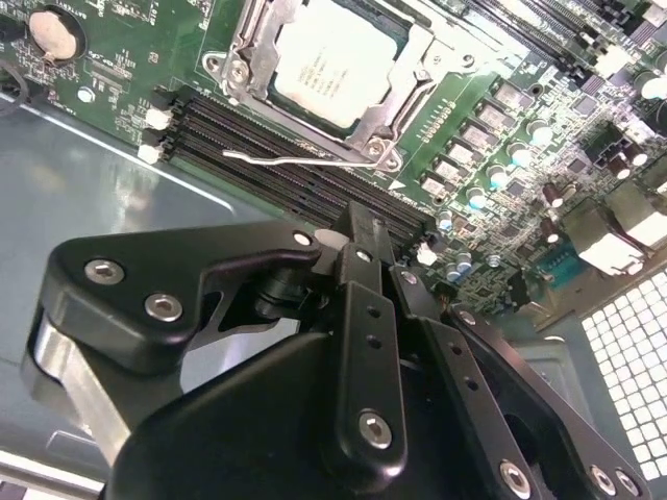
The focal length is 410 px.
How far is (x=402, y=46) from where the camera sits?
0.163 meters

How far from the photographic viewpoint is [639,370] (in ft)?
0.558

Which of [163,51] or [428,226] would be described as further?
[428,226]

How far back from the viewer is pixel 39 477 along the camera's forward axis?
0.374ft

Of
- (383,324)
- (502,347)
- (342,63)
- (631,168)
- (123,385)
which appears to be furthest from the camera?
(631,168)

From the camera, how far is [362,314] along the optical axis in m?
0.089

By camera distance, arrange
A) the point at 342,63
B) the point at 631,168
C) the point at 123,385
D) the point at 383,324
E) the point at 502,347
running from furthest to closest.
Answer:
the point at 631,168 > the point at 342,63 > the point at 502,347 > the point at 383,324 > the point at 123,385

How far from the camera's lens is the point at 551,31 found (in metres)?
0.157

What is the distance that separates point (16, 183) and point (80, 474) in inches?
4.99

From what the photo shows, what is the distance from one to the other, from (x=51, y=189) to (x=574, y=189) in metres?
0.242

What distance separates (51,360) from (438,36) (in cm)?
16.6

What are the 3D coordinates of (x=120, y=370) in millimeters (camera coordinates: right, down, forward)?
(-34, 20, 66)

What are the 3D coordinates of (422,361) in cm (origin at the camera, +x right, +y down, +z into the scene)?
(2.1, 2.6, 9.4)

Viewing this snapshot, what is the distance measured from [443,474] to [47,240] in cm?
17.1

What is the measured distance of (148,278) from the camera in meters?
0.073

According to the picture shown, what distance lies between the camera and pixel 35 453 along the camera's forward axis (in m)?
0.114

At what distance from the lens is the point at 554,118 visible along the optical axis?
0.180m

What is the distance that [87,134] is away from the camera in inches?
8.30

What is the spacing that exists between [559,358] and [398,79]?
153 millimetres

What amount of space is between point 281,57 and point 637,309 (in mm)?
191

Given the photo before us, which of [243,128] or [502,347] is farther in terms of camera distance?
[243,128]

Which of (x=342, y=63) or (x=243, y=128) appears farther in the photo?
(x=243, y=128)

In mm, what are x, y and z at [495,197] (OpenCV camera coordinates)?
(84, -26, 210)
